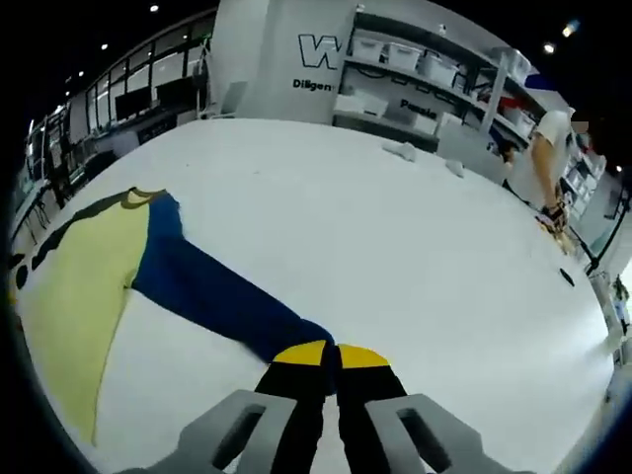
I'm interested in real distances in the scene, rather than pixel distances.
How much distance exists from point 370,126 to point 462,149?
139.7 centimetres

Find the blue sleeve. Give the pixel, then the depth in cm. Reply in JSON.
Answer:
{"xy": [211, 296], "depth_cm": 18.1}

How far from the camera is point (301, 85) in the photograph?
6.190ft

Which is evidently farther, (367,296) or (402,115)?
(402,115)

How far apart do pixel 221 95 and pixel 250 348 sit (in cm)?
261.7

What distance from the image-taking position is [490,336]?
0.664 ft

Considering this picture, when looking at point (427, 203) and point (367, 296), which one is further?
point (427, 203)

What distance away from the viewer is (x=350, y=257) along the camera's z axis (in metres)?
0.27

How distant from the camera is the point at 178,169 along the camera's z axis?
0.39 meters

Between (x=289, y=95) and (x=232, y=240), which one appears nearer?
(x=232, y=240)

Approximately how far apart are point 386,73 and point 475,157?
170.8cm

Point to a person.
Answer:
[553,148]

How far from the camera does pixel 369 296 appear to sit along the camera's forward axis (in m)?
0.23

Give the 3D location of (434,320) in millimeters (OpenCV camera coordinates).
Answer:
(129, 87, 216)

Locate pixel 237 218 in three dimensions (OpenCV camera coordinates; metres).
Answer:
(-0.135, -0.044, 0.290)

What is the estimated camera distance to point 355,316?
21.0cm

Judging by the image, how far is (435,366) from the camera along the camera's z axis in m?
0.17

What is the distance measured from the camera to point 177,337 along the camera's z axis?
0.507ft

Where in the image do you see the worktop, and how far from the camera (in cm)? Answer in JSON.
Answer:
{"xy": [395, 248], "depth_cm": 29.6}

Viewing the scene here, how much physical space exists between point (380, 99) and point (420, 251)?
6.829ft
